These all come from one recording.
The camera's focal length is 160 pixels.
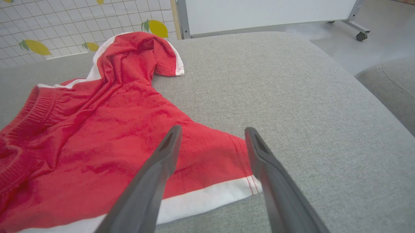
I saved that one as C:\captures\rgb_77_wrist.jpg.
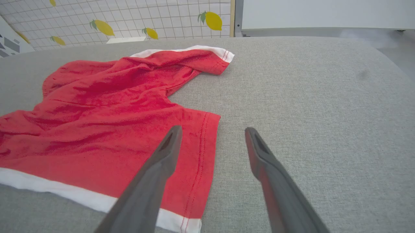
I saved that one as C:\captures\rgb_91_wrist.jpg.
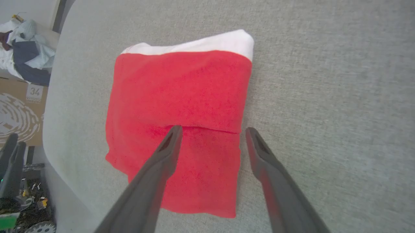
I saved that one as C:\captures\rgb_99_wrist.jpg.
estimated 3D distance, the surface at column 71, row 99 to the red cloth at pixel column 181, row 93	30.2 centimetres.
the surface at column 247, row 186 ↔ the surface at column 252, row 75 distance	10.0 centimetres.
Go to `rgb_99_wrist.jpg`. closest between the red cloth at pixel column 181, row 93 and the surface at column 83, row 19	The red cloth at pixel column 181, row 93.
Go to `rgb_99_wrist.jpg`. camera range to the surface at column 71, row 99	30.7 centimetres.
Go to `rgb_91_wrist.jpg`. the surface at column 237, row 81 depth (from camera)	26.2 centimetres.
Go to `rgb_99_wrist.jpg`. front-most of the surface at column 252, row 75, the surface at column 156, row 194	The surface at column 156, row 194.
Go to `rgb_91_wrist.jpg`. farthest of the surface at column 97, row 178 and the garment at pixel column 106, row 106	The garment at pixel column 106, row 106.
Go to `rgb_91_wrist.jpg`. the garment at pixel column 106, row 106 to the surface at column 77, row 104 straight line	3.9 centimetres.
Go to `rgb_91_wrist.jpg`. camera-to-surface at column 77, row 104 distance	22.2 centimetres.
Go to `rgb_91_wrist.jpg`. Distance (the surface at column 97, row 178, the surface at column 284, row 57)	35.1 centimetres.
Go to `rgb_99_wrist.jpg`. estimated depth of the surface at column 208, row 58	12.2 centimetres.
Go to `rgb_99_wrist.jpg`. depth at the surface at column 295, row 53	13.3 centimetres.
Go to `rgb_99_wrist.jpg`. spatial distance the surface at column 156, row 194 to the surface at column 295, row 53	14.4 centimetres.
